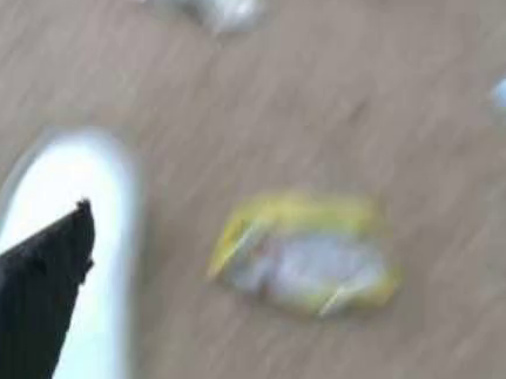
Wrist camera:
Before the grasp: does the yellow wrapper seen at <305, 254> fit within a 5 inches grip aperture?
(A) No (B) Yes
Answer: B
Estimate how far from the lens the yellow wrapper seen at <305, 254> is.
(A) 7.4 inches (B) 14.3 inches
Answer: B
